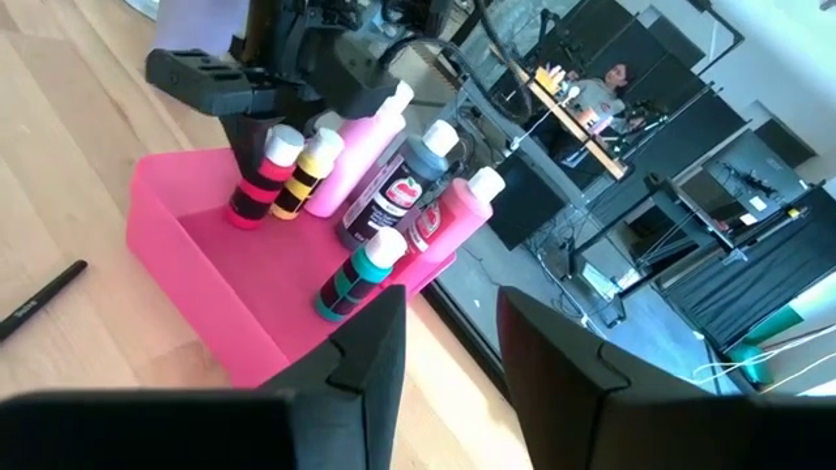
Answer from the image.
> A graduated filter darkens the photo progressively toward its bottom edge. Which of the tall pink bottle at <370, 132> or the large pink bottle at <460, 210> gets darkened more? Format: JSON
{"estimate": "the large pink bottle"}
> Is it accurate to tell a viewer of this photo that the large pink bottle at <460, 210> sits on the right side of the yellow paint bottle at <323, 148>? Format: JSON
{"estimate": "yes"}
> Sweeping across the picture rightward, which of the yellow paint bottle at <323, 148> or the large pink bottle at <460, 210> gets touched last? Format: JSON
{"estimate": "the large pink bottle"}
